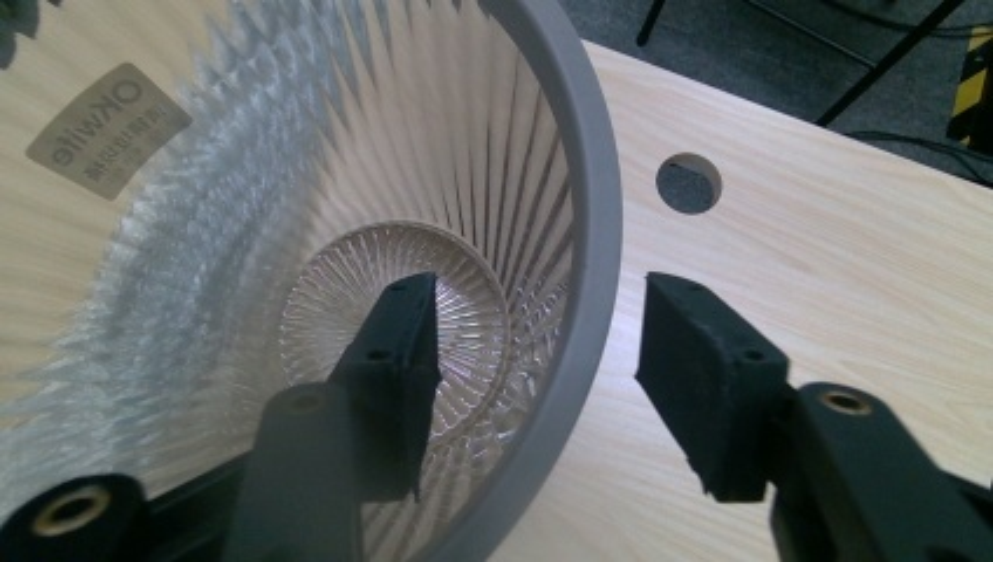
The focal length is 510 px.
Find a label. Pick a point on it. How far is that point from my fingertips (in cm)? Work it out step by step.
Where the fingertips would meet: at (536, 309), depth ≈ 11.2 cm
Label: at (111, 122), depth ≈ 19.7 cm
Forward = object depth − fingertip depth = 19.7 − 11.2 = 8.5 cm
Right of the fingertips ≈ -15.9 cm
Down from the fingertips ≈ -6.8 cm
Straight-line distance = √(forward² + right² + down²) = √(8.5² + (-15.9)² + (-6.8)²) = 19.3 cm
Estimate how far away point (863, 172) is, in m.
0.386
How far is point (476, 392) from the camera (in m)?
0.344
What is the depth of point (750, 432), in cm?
7.1
